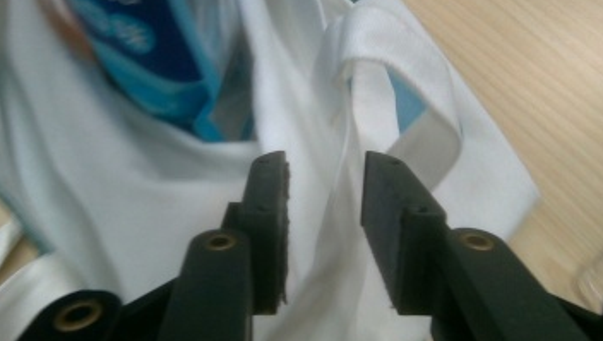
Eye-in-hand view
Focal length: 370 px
> Distance of the surface at (336, 220) from the lens?
[A] 94 mm [B] 187 mm
B
> How far is the surface at (367, 134) from me, looking through this camera?
[A] 199 mm [B] 61 mm [C] 359 mm [D] 110 mm
A
> Is the surface at (26, 161) or the surface at (221, 239) the nearer one?
[A] the surface at (26, 161) [B] the surface at (221, 239)
B
> In this picture, how far from the camera is the surface at (48, 170)?
[A] 53 mm [B] 195 mm [C] 101 mm
B
